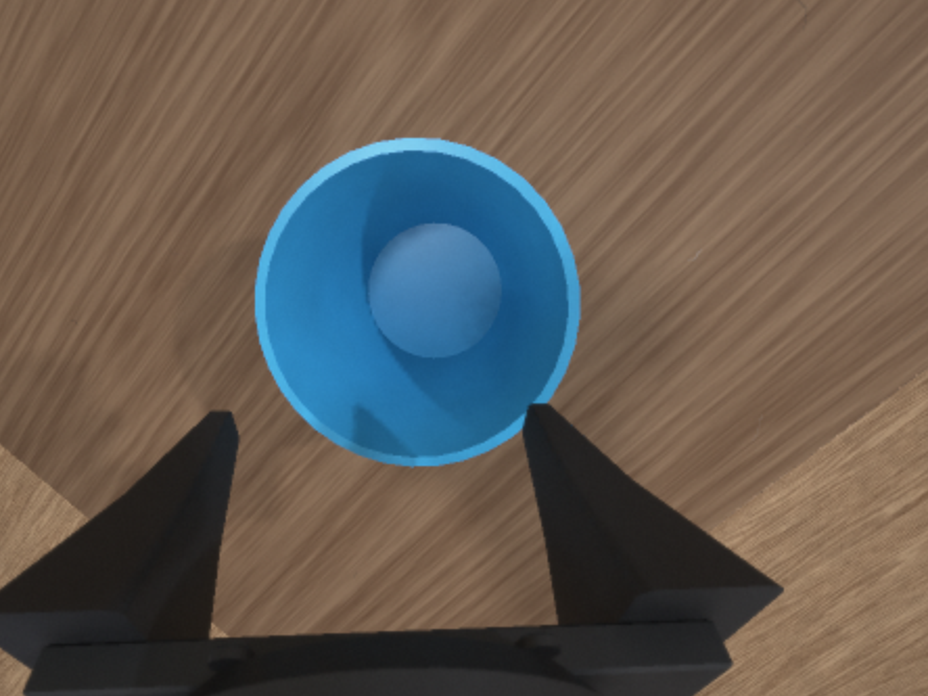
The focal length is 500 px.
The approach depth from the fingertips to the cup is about 11.2 cm.
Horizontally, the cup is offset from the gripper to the right.
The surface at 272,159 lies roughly 16.1 cm from the fingertips.
